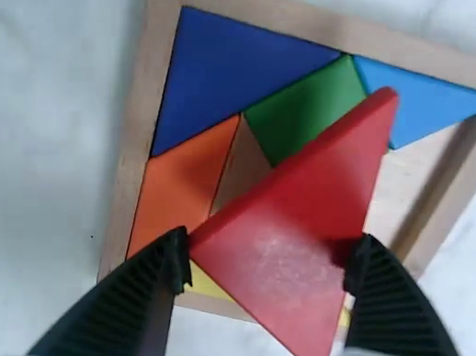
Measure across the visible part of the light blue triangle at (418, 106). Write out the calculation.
Actual size ~ 2.4 cm
Endpoints: (408, 144), (427, 76)
Size in the image = sqrt((427 - 408)**2 + (144 - 76)**2) = 71 px
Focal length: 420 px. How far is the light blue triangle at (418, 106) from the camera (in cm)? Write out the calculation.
Depth = focal length * actual size / size in the image = 420 * 2.4 / 71 = 14.2 cm
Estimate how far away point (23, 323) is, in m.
0.21
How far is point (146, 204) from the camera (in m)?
0.17
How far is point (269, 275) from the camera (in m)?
0.14
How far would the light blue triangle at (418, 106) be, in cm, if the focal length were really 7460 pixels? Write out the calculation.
Depth = focal length * actual size / size in the image = 7460 * 2.4 / 71 = 252.2 cm
